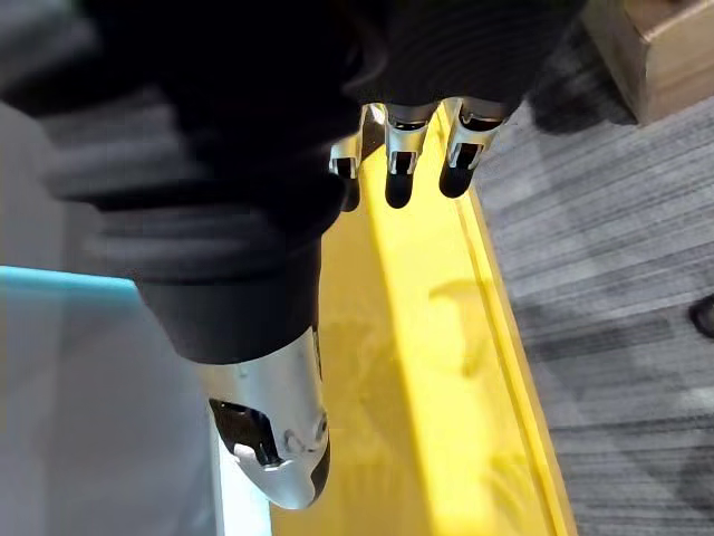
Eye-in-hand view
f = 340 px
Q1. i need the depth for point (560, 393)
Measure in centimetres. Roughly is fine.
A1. Approximately 53 centimetres.

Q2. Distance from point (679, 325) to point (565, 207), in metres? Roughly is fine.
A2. Approximately 0.23 metres.

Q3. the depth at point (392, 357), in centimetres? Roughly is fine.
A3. Approximately 47 centimetres.

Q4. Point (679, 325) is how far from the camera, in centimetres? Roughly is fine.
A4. Approximately 46 centimetres.

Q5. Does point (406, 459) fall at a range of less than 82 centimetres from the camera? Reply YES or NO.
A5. YES.

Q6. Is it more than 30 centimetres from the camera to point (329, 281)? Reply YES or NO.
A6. YES.

